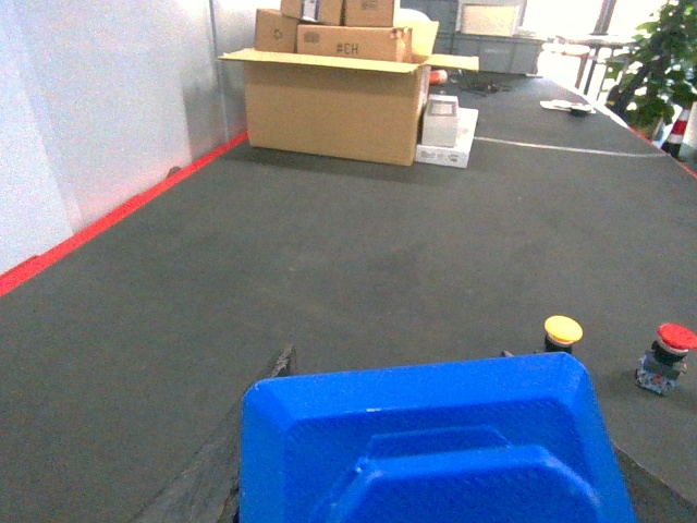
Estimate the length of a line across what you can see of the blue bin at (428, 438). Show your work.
Physical size: about 5.3 cm
Opposite edges: (242, 438), (607, 438)
Size in pixels = 607 - 242 = 365 px
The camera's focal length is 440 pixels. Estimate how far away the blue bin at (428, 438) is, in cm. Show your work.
Depth = focal length * physical size / size in pixels = 440 * 5.3 / 365 = 6.4 cm
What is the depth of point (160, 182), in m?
1.022
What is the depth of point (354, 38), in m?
1.059
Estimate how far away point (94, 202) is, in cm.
83.7
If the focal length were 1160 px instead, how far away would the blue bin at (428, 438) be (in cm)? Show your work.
Depth = focal length * physical size / size in pixels = 1160 * 5.3 / 365 = 16.8 cm
